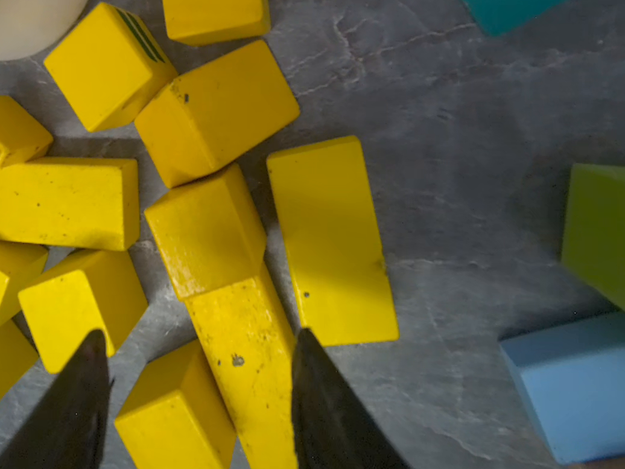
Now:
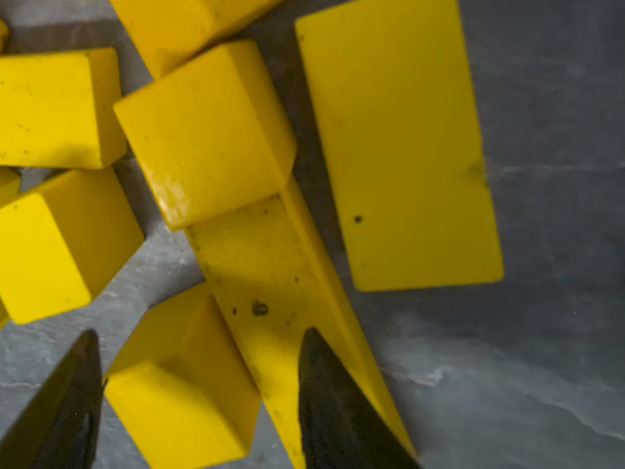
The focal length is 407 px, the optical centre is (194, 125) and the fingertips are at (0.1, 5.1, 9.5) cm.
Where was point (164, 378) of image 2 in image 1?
[163, 415]
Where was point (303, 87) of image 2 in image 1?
[271, 202]
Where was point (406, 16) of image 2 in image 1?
[335, 163]
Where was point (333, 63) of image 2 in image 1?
[290, 188]
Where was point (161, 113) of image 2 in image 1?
[178, 218]
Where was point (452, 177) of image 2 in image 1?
[364, 267]
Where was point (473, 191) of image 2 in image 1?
[378, 277]
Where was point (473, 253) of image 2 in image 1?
[380, 320]
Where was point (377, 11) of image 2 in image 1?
[317, 158]
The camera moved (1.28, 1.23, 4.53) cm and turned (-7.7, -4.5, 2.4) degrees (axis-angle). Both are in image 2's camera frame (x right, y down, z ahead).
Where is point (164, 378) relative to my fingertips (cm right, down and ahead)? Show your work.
Match in image 1: (163, 415)
Lens distortion: small
Without the rotation = (163, 415) rotated by (7.7, 4.5, -2.4) degrees = (206, 339)
Parallax in x = 206 - 164 = 42 px
Pixels from centre = 206 - 194 = 12 px
Depth = (focal length × move right - pixels from centre × move ahead) / parallax = (407 × 1.28 - 12 × 4.53) / 42 = (520.96 - 54.36) / 42 = 466.6 / 42 = 11.1 cm
Right of the camera ≈ -0.8 cm
Down from the camera ≈ 6.5 cm
From the fingertips = (right, down, depth) - fingertips = (-0.8, 6.5, 11.1) - (0.1, 5.1, 9.5) = (-0.9, 1.4, 1.6) cm
Between the fingers? no
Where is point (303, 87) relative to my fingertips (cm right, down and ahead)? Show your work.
Match in image 1: (271, 202)
Lens distortion: small, but non-square pixels can throw off triangulation
Depth by eye ≈ 10.4 cm
Right of the camera = (x - centre x) × depth / focal length = (303 - 194) × 10.4 / 407 = 2.8 cm
Down from the camera = (y - centre y) × depth / focal length = (87 - 125) × 10.4 / 407 = -1.0 cm
From the fingertips = (right, down, depth) - fingertips = (2.8, -1.0, 10.4) - (0.1, 5.1, 9.5) = (2.7, -6.1, 0.9) cm
Between the fingers? no
